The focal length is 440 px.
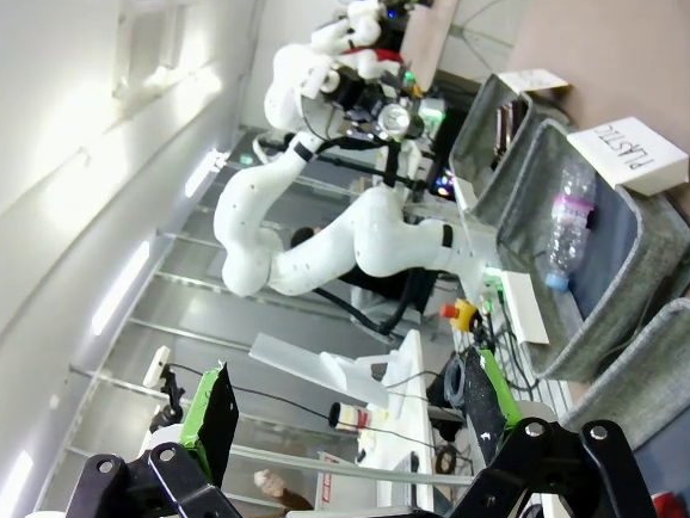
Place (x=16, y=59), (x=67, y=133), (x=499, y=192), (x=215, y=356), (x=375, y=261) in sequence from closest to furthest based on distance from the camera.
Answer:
(x=499, y=192) < (x=375, y=261) < (x=16, y=59) < (x=67, y=133) < (x=215, y=356)

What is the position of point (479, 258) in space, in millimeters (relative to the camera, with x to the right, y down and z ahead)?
(263, -2, 824)

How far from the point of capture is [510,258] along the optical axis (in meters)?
0.575

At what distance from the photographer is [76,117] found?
2.276m

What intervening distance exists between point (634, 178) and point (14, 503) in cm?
311.6

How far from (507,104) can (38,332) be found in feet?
9.125

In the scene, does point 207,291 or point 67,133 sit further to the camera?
point 207,291

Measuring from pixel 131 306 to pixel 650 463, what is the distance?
3556 mm

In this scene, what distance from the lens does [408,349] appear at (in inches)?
45.37

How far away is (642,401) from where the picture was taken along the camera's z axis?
11.81 inches

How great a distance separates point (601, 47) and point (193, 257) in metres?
3.814

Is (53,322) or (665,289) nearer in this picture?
(665,289)

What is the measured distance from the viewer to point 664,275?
1.007 feet

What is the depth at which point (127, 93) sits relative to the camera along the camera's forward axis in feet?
9.102

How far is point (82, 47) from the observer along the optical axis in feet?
6.983

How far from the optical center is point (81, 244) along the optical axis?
8.705 feet

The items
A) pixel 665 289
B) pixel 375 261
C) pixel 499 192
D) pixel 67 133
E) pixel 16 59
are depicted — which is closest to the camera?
pixel 665 289

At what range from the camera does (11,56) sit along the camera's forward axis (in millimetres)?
1545

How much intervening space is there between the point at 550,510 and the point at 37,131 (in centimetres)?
267.2

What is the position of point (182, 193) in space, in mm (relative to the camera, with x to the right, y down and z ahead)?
(-1684, -685, 4273)

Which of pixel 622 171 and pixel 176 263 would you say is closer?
pixel 622 171

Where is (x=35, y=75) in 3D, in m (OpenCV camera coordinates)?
(-1.659, -1.016, 1.779)

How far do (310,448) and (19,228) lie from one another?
7.808 ft
